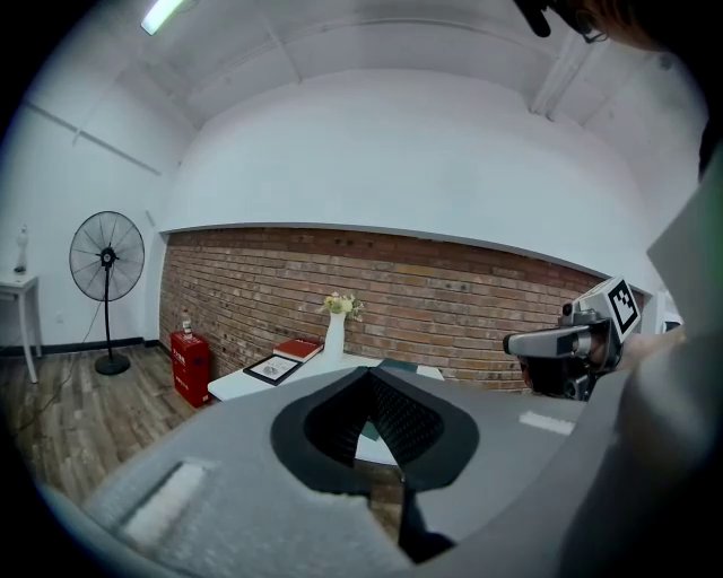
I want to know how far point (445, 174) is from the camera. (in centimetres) 74.6 cm.
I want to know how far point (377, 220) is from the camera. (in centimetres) 78.8 cm.
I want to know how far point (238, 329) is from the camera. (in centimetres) 104.3 cm.
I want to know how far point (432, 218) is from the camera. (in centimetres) 74.7 cm.
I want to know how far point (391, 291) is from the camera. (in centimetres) 89.3 cm.
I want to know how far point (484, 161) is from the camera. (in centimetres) 71.2 cm.
